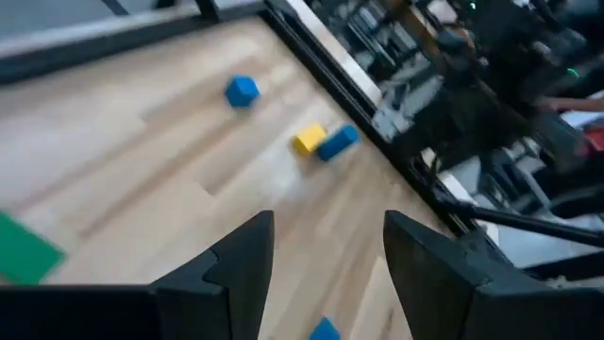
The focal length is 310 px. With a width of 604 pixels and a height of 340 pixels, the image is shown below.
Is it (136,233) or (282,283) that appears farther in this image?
(282,283)

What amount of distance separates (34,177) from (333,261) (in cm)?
31.3

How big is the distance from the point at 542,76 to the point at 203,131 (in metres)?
0.363

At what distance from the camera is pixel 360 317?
0.376 m

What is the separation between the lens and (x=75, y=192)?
0.824ft

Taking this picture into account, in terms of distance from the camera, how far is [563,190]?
74.44 inches

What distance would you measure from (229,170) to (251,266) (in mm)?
295

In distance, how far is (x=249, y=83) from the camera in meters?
0.403

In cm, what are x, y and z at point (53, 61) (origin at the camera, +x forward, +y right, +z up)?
(27.9, -23.2, 10.2)

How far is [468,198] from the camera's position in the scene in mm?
738

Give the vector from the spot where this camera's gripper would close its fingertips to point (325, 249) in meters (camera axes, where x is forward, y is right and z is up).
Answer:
(0.281, 0.017, -0.079)

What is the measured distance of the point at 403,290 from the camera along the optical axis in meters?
0.089

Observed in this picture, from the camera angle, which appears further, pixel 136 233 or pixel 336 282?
pixel 336 282

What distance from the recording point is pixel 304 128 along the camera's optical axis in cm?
47.8

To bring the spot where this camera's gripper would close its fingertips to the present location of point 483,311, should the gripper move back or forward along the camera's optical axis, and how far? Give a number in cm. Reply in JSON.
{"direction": "back", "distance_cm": 5.3}

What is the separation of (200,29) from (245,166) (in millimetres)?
216

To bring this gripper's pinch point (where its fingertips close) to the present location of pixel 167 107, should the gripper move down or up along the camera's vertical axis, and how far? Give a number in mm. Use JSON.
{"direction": "up", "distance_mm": 93}

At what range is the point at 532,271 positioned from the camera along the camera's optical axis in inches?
23.35

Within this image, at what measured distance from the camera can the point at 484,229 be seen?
0.679m

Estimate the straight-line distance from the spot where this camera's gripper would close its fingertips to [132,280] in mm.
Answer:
216

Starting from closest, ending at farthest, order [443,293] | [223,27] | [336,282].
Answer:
[443,293], [336,282], [223,27]

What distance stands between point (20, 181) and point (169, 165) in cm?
11.4

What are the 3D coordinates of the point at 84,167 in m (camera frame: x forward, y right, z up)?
(0.263, -0.191, 0.004)

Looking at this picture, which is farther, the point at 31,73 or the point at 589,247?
the point at 589,247

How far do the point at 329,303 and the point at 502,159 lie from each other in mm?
2358

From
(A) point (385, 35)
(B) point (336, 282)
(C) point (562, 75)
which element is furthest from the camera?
(A) point (385, 35)

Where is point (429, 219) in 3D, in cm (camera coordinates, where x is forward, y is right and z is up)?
(58.6, 24.2, -9.0)
